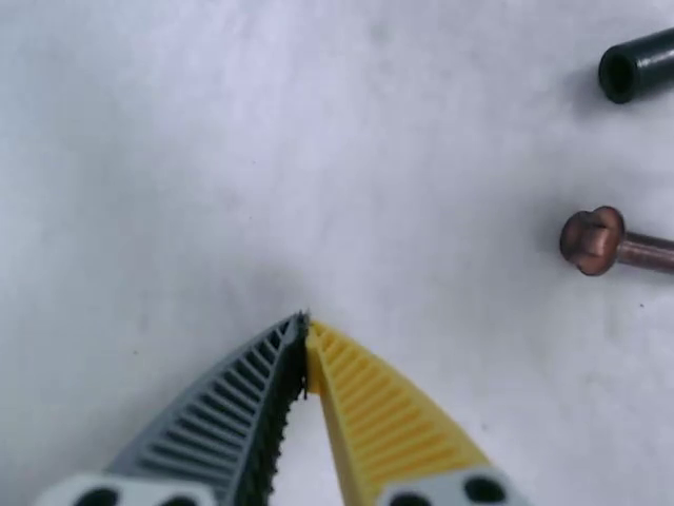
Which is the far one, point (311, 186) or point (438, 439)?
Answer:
point (311, 186)
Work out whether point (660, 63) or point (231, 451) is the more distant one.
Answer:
point (660, 63)
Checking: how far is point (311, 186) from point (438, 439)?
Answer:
8.7 cm
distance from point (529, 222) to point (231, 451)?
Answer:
11.1 cm
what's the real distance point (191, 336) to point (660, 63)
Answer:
16.1 cm
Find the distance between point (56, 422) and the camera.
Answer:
13.8 cm
